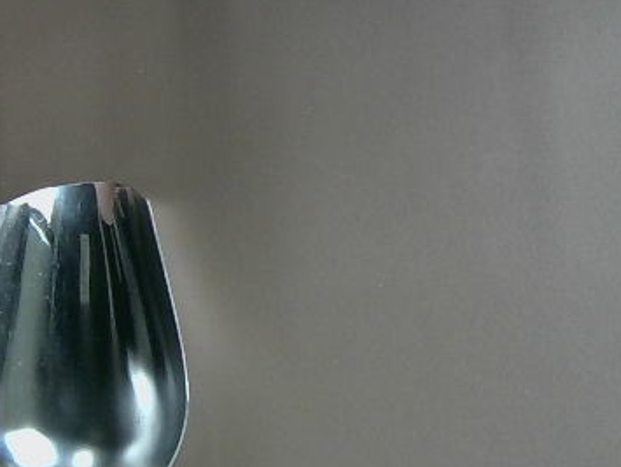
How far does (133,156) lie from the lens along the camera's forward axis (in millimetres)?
371

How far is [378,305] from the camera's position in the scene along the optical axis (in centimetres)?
36.3

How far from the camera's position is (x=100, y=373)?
344 mm

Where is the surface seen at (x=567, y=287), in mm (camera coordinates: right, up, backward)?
(115, -24, -359)

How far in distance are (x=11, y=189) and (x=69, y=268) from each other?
2.05 inches

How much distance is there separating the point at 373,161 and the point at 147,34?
0.120m

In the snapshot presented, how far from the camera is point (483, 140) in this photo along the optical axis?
36.4 cm

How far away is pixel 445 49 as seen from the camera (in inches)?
14.42

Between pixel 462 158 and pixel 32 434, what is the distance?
219mm

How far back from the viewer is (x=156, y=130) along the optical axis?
0.371 meters

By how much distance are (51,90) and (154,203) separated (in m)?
0.072

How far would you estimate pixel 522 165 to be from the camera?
0.362 meters

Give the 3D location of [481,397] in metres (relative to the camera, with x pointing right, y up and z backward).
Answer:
(0.076, -0.073, -0.359)

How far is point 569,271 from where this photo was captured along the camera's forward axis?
359 mm

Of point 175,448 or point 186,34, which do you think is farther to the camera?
point 186,34

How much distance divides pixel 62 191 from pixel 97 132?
0.104ft

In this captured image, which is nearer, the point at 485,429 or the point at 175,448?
the point at 175,448

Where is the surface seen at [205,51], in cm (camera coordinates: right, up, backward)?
(-4.8, 8.4, -37.2)

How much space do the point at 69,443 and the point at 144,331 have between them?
0.055 m

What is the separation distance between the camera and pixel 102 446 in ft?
1.119
